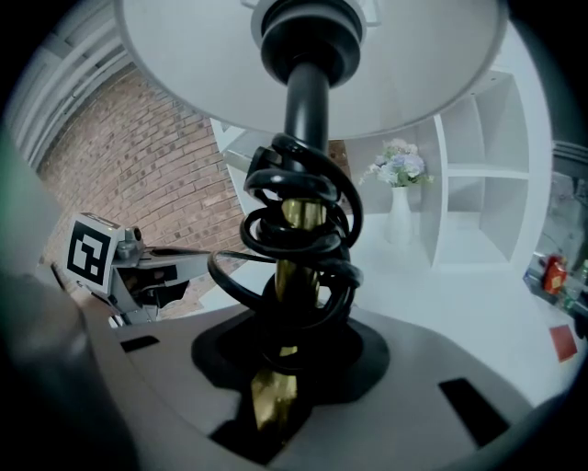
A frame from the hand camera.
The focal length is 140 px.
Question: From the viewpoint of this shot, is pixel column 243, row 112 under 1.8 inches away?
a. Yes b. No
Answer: b

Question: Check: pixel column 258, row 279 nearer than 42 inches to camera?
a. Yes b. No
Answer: a

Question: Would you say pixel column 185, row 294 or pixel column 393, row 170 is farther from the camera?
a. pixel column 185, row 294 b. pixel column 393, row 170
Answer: a

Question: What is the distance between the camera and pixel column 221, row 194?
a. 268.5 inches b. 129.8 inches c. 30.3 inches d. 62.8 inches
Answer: c

